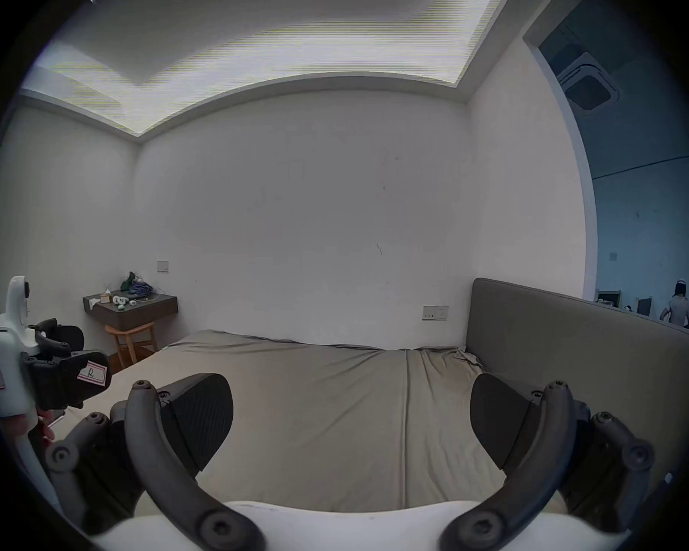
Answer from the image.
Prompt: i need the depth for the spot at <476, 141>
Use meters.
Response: Roughly 1.140 m.

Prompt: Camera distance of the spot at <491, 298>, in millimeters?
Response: Looks like 1013 mm.

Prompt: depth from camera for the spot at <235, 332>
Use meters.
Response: Looks like 1.430 m.

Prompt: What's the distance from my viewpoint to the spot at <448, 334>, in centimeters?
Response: 131.7 cm, roughly.

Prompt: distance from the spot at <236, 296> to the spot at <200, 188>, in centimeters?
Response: It's about 90.7 cm.

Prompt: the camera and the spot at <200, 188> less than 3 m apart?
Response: Yes

